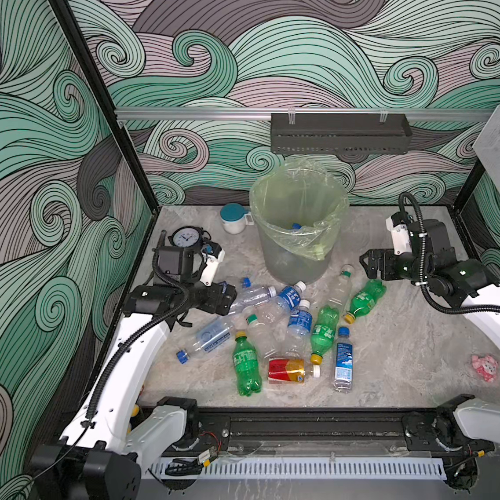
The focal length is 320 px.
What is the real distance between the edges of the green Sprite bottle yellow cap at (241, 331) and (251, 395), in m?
0.162
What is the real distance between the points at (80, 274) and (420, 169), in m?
1.130
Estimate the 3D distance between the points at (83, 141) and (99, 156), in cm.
7.2
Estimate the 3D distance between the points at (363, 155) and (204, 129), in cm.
53.8
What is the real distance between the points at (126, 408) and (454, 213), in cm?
123.6
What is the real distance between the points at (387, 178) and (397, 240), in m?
0.554
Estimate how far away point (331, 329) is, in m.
0.868
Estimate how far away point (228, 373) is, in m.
0.839
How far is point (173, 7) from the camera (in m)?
0.779
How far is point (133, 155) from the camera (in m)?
1.075
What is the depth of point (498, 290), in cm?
50.6
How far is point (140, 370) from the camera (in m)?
0.459
